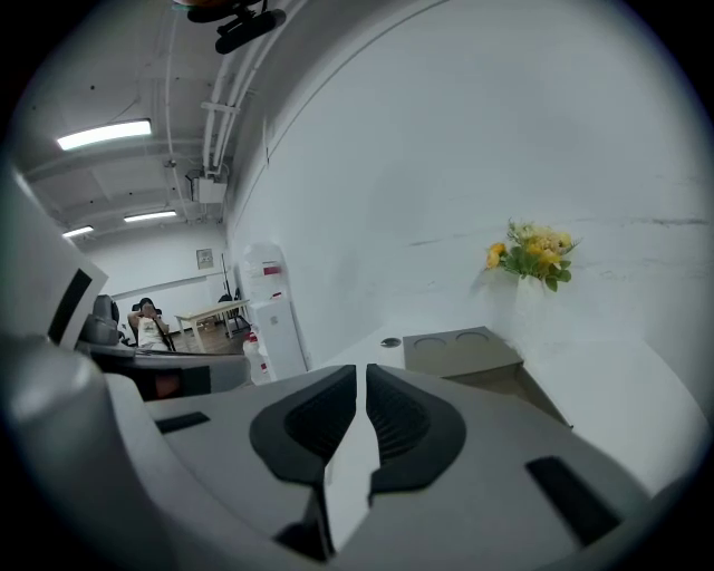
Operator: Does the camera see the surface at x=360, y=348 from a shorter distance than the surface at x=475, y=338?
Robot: no
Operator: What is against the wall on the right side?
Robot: It is a bunch of yellow flowers with green leaves in a white vase.
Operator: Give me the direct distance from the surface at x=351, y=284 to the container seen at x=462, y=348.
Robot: around 51.7 cm
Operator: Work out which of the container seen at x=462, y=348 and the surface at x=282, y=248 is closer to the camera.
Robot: the container seen at x=462, y=348
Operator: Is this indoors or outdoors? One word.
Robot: Indoors
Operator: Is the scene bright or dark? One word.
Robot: Bright
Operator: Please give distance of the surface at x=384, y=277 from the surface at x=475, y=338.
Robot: around 36.5 cm
